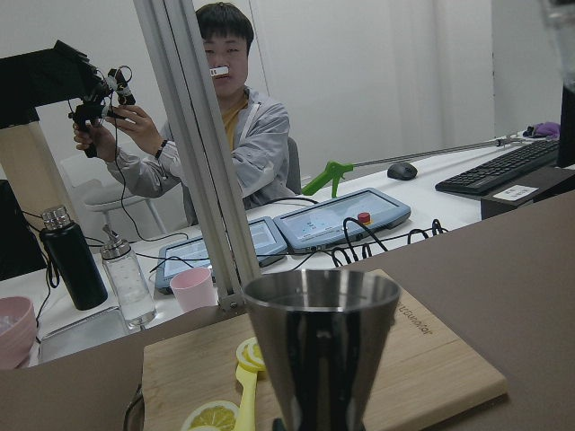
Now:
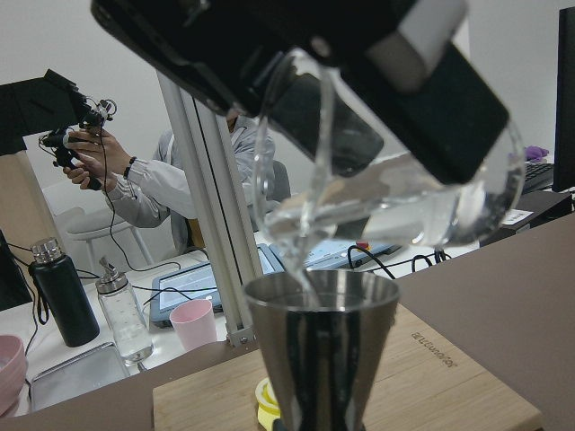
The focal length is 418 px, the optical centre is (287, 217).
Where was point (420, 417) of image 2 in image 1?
[388, 379]
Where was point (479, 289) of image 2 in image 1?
[468, 262]
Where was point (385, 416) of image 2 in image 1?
hidden
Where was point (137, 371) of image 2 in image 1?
[140, 333]
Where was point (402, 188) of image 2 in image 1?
moved
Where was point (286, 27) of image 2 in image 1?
moved
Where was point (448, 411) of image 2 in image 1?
[416, 374]
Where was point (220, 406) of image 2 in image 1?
[204, 363]
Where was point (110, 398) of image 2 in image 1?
[106, 354]
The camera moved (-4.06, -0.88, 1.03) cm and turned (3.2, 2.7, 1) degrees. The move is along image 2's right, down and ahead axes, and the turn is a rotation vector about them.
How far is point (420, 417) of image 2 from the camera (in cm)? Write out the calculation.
Match in image 1: (388, 379)
Lens distortion: small
Corrected for the turn = (388, 379) rotated by (-3.2, -2.7, -1) degrees = (373, 403)
Disparity in x = 373 − 420 = -47 px
Pixels from centre = 373 − 287 = 86 px
Depth = (focal length × move right − pixels from centre × move ahead) ÷ disparity = (418 × (-4.06) − 86 × 1.03) ÷ (-47) = (-1697.08 − 88.58) ÷ (-47) = -1785.66 ÷ (-47) = 38.0 cm
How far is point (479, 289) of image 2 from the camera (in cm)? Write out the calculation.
Match in image 1: (468, 262)
Lens distortion: small
Corrected for the turn = (468, 262) rotated by (-3.2, -2.7, -1) degrees = (447, 282)
Disparity in x = 447 − 479 = -32 px
Pixels from centre = 447 − 287 = 160 px
Depth = (focal length × move right − pixels from centre × move ahead) ÷ disparity = (418 × (-4.06) − 160 × 1.03) ÷ (-32) = (-1697.08 − 164.8) ÷ (-32) = -1861.88 ÷ (-32) = 58.2 cm
